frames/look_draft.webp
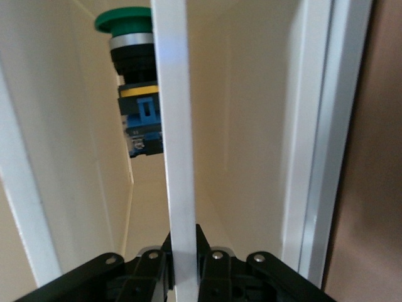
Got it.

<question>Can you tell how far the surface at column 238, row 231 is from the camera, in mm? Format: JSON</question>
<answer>{"result_mm": 259}</answer>
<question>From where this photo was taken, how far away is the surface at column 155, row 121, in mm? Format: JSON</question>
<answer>{"result_mm": 136}</answer>
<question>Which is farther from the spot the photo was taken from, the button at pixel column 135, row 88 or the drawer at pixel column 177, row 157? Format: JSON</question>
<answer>{"result": "button"}</answer>
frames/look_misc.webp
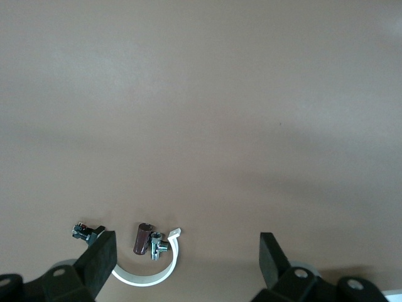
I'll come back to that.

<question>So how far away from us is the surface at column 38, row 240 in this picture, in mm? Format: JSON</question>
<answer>{"result_mm": 545}</answer>
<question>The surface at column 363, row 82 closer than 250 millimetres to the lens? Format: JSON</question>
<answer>{"result": false}</answer>
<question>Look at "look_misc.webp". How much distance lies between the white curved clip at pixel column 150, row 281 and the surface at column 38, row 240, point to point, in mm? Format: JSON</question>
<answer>{"result_mm": 269}</answer>
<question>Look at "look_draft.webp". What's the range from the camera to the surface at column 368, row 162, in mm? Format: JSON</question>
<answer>{"result_mm": 117}</answer>
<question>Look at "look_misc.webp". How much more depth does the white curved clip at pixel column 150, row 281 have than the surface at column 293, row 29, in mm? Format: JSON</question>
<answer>{"result_mm": 97}</answer>
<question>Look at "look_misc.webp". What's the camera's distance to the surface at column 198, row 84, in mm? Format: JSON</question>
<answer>{"result_mm": 472}</answer>
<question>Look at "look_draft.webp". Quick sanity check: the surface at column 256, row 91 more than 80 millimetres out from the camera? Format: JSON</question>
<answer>{"result": true}</answer>
